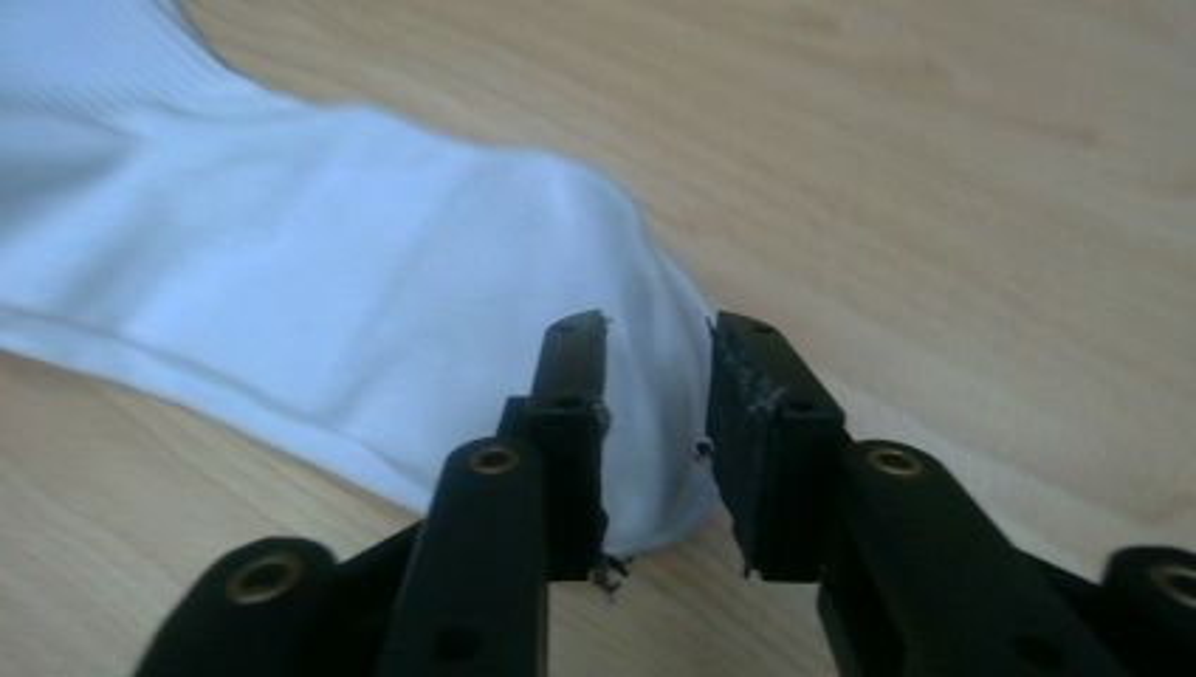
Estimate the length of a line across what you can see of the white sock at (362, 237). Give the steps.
Physical size ≈ 9.6 cm
Endpoints: (280, 447), (407, 124)
Apparent size = sqrt((407 - 280)^2 + (447 - 124)^2) = 347 px
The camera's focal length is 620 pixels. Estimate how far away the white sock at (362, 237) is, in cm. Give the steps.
Depth = focal length * physical size / apparent size = 620 * 9.6 / 347 = 17.2 cm
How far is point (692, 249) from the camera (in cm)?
16.9
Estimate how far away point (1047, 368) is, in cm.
15.7
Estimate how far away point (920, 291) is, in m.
0.17
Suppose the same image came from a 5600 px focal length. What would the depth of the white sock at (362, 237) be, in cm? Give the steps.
Depth = focal length * physical size / apparent size = 5600 * 9.6 / 347 = 154.9 cm
